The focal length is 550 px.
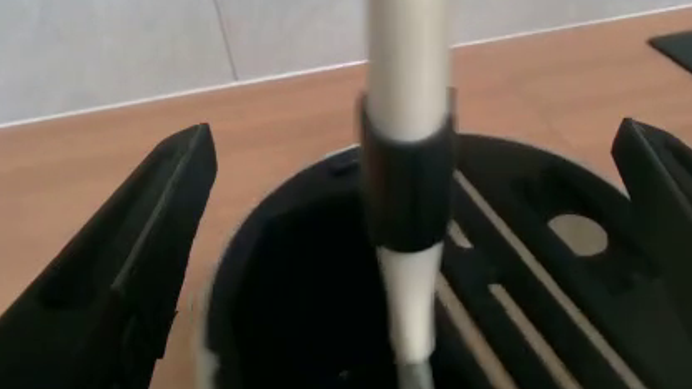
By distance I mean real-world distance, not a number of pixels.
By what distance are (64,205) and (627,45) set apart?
0.704 m

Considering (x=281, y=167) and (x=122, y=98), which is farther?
(x=122, y=98)

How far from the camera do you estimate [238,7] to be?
0.664 metres

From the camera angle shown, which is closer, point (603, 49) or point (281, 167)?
point (281, 167)

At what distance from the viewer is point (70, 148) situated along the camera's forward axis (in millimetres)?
587

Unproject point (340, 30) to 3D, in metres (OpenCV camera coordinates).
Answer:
(-0.007, -0.217, 0.709)

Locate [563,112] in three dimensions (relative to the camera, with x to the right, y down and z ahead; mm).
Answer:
(242, -92, 587)

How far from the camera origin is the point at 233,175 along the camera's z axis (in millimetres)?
526

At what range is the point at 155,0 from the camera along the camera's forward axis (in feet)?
2.099

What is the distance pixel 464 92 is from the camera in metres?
0.624

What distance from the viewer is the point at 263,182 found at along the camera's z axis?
0.516m

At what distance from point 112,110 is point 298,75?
0.729 ft

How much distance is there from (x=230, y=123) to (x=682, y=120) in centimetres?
49.4

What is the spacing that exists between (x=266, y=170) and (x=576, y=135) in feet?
1.049

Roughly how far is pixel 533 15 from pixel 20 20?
2.153ft

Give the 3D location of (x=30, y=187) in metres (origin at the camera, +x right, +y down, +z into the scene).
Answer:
(-0.305, -0.008, 0.540)

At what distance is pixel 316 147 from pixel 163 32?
0.893 feet

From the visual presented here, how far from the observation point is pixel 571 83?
0.635 meters

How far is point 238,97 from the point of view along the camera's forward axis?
651 millimetres

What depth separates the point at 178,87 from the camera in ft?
2.350
